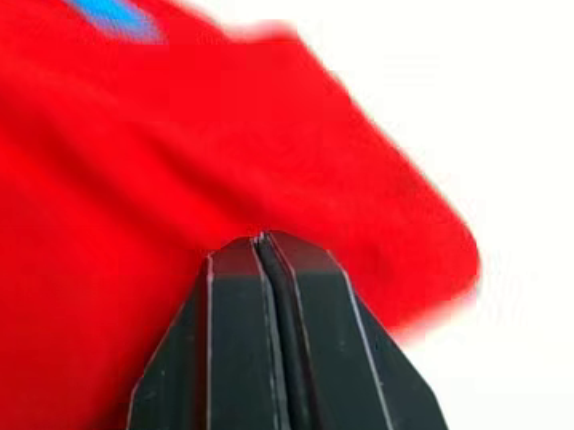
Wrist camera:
So how far away from us is the spot at pixel (67, 15) in this picture (millimetres)?

119 millimetres

How much farther into the scene does the spot at pixel (223, 31) lie than the spot at pixel (168, 363) (millimetres)?

75 millimetres

The spot at pixel (395, 285) vs the spot at pixel (402, 144), which is nearer the lens?

The spot at pixel (395, 285)

what is distance of the spot at pixel (24, 157) to the camera
Use millimetres.

96 millimetres

Depth estimate for the spot at pixel (141, 80), please. Use millimetres.

115 millimetres

